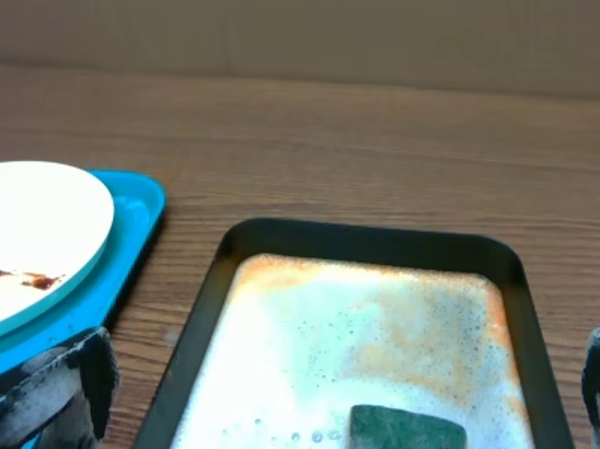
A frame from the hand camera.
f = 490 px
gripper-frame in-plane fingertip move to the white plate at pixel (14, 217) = left by 25.7 cm and down by 11.3 cm
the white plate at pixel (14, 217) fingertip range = 37.7 cm
